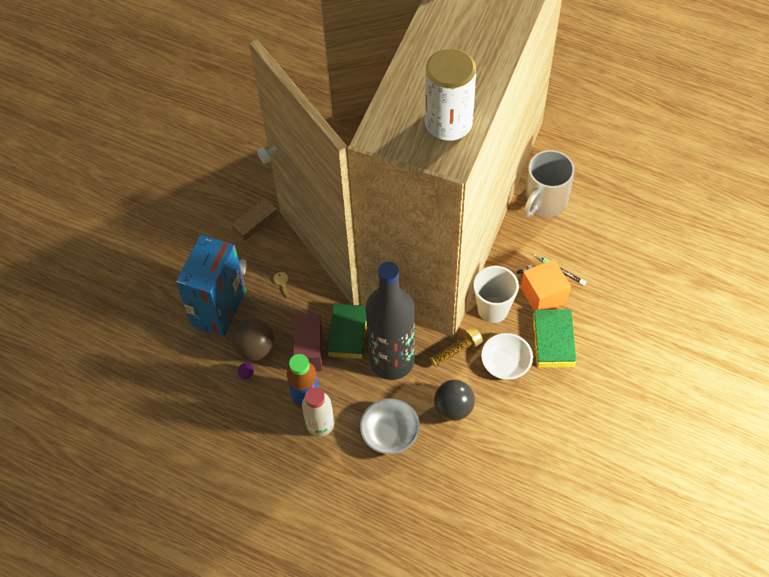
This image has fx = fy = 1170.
For this image, determine the depth of the can at (449, 94). Answer in m.

1.52

How far is it from the ball at (454, 400) over to the bowl at (390, 426) (m)?

0.12

I need to know which is nearer the camera, the mug at (550, 175) or the spot at pixel (324, 166).

spot at pixel (324, 166)

What's the depth of the bowl at (390, 426) in this frame (m)?

1.90

Estimate the distance from the camera to the ball at (454, 400). Answer in m.

1.85

What's the depth to the spot at pixel (493, 236) (m)?

2.03

The spot at pixel (292, 361) is how far from the camera (m)?

1.82

Please verify whether the lens is less than 4.4 m from the spot at pixel (734, 560).

Yes.

